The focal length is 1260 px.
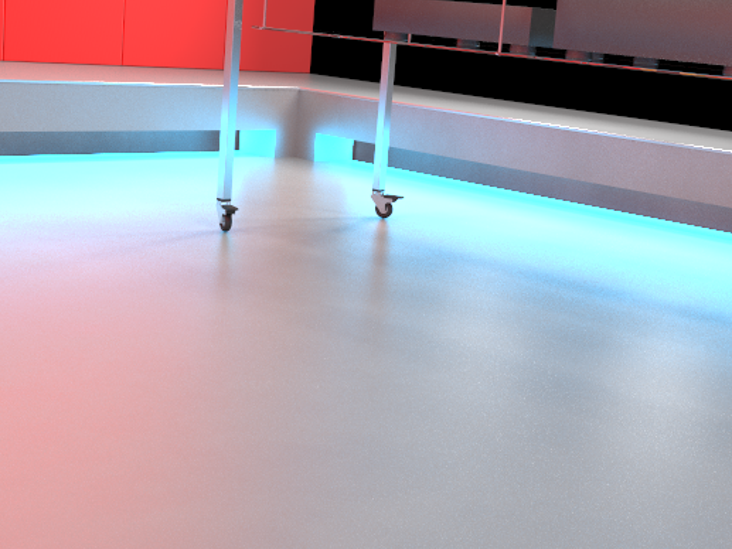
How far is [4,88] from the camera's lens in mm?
3704

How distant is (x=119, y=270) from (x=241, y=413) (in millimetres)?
878

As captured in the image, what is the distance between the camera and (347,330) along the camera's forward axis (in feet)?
7.01

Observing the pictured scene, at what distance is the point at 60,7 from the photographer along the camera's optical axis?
4.68m

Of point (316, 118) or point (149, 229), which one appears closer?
point (149, 229)

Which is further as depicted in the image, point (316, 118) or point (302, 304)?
point (316, 118)

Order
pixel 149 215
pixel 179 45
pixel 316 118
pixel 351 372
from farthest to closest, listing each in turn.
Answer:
pixel 179 45
pixel 316 118
pixel 149 215
pixel 351 372

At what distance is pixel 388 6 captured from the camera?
2.75 meters

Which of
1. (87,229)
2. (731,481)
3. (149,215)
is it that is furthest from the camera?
(149,215)

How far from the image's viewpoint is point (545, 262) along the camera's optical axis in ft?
9.52

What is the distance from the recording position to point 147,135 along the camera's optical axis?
4.34m

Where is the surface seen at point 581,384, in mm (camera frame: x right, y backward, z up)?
(330, -1913, -169)

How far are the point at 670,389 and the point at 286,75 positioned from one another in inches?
142

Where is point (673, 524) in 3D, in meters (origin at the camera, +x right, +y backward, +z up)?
(0.34, -1.38, -0.28)

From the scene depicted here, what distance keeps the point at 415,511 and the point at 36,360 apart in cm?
71

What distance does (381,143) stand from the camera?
3308 millimetres

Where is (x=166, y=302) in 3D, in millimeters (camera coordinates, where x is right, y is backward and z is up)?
(-349, -2240, -48)

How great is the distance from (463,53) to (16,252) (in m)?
2.80

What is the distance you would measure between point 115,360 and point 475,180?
8.33 feet

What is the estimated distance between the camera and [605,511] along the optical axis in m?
1.41

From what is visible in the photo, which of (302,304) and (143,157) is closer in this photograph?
(302,304)

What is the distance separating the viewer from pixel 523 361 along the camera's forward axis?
202 centimetres

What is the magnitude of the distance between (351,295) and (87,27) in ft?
9.03
